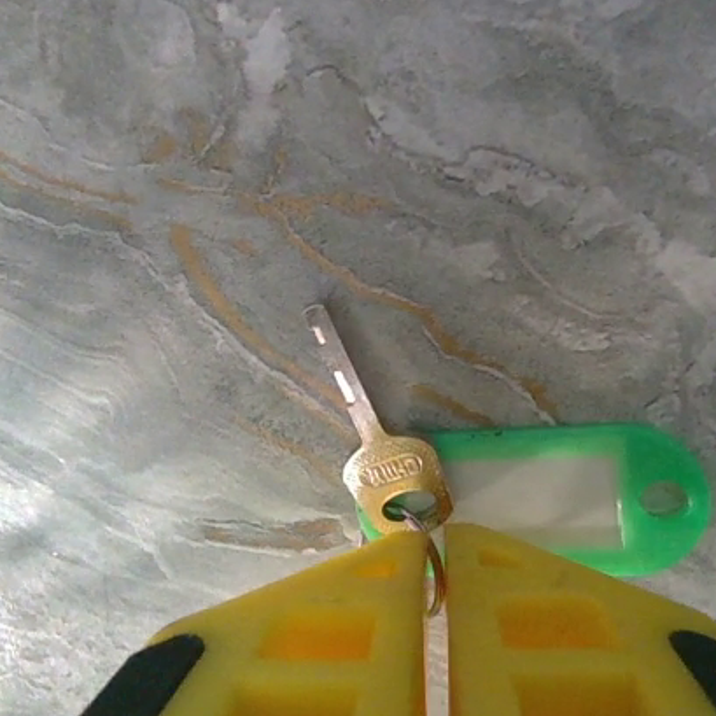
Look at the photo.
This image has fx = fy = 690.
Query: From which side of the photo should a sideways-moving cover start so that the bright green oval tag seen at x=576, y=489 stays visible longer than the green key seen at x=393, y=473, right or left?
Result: left
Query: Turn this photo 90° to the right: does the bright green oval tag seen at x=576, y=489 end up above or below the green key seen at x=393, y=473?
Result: below
